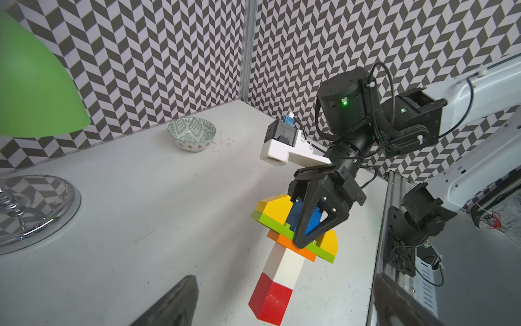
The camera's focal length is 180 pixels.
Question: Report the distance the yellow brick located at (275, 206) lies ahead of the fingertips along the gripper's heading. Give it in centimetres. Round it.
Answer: 12cm.

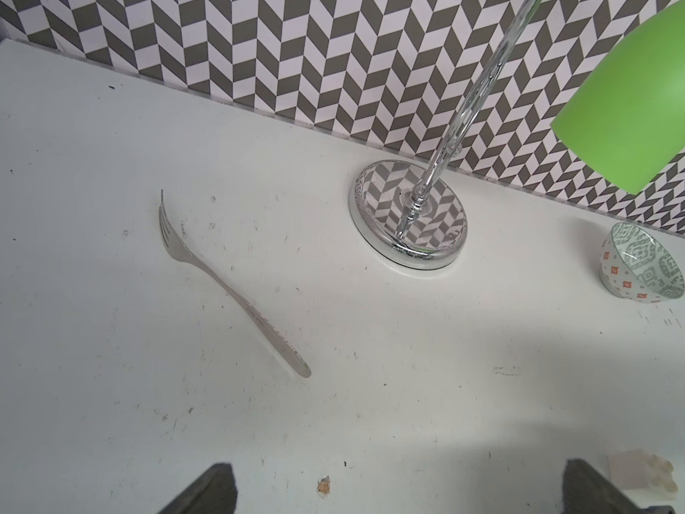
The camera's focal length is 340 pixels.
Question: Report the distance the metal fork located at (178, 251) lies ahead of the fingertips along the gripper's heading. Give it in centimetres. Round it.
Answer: 20cm.

